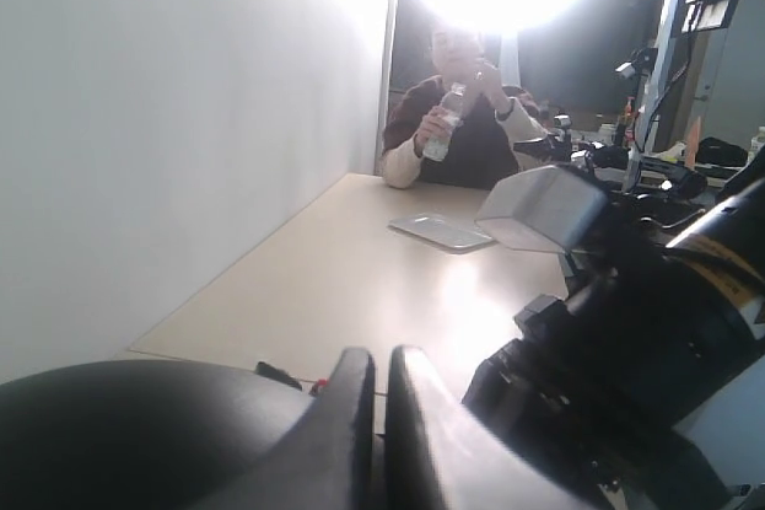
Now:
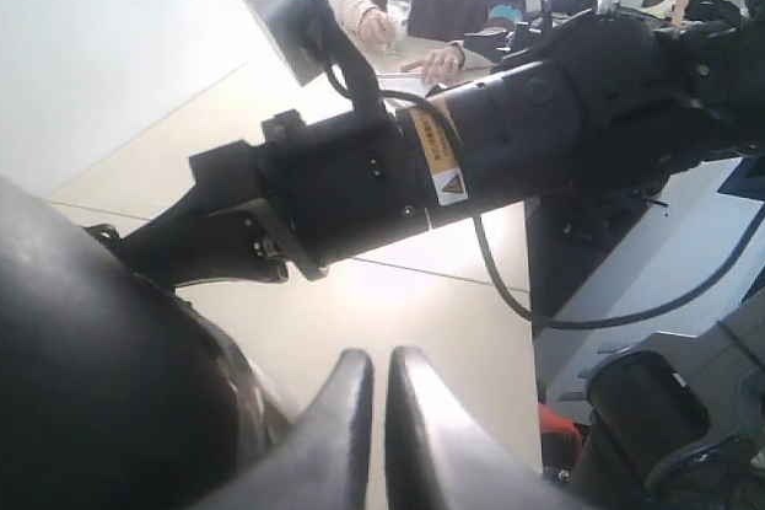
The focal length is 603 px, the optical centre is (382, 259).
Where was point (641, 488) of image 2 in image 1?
out of view
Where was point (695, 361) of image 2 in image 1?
out of view
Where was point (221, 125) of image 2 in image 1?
[286, 283]
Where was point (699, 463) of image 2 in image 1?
out of view
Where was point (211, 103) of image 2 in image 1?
[275, 263]
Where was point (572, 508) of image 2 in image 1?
on the gripper
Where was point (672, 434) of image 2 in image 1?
out of view
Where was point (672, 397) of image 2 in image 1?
out of view
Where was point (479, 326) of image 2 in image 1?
hidden
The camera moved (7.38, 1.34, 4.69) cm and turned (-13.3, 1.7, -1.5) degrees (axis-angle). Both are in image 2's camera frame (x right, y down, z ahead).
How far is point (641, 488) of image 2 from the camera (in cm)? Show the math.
Match in image 1: out of view, so can't triangulate
Depth by eye ≈ 39.7 cm
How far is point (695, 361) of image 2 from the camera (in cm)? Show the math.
Match in image 1: out of view, so can't triangulate
Depth by eye ≈ 39.0 cm
